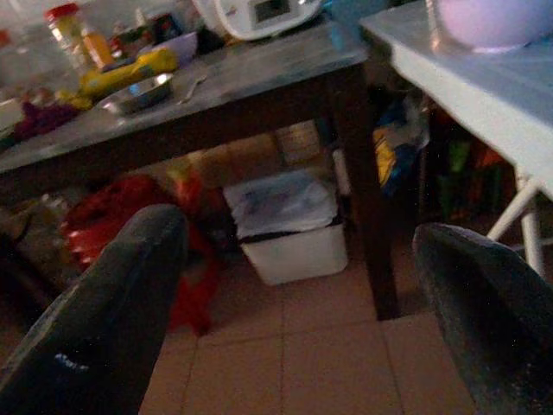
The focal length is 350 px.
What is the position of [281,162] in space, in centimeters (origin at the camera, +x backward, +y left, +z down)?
(-117.5, -0.7, -14.7)

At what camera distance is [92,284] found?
0.209 ft

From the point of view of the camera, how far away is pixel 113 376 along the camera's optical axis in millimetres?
61

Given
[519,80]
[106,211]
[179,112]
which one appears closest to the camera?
[519,80]

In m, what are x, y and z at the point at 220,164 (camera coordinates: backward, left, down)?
(-1.170, 0.194, -0.141)

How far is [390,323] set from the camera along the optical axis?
929 mm

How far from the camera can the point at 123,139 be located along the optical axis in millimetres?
622

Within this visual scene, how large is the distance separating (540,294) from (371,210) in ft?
2.267

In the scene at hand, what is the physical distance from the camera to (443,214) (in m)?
1.080

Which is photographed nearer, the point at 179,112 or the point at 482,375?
the point at 482,375

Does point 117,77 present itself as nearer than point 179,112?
No

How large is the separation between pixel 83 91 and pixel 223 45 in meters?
0.410

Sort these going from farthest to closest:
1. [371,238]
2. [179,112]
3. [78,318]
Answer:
[371,238]
[179,112]
[78,318]

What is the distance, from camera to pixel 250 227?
1.027 meters

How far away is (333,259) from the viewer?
1084 mm

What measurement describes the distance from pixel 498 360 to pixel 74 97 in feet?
3.286

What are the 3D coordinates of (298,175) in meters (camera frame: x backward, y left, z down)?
(-1.142, -0.063, -0.103)

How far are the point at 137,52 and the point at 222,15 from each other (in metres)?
0.323

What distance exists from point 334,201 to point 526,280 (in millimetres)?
952

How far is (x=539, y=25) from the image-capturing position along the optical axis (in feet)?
1.039

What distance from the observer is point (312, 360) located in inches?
35.96

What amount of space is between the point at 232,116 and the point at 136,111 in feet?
0.659

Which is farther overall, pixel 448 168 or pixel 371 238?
pixel 448 168
